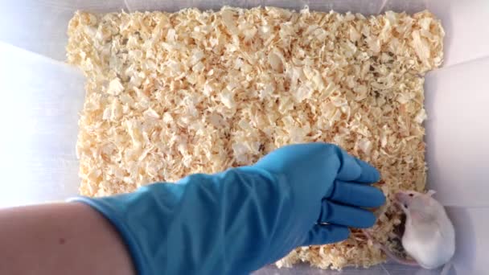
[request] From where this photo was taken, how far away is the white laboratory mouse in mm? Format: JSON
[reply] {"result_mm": 724}
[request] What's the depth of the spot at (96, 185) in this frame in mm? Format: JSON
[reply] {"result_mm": 801}
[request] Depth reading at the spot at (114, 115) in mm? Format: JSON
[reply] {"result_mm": 800}
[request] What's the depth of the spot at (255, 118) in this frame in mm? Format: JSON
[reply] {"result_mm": 778}
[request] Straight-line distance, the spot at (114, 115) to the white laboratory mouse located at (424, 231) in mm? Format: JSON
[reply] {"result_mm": 373}
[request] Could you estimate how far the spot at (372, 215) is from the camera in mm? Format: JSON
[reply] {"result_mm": 750}
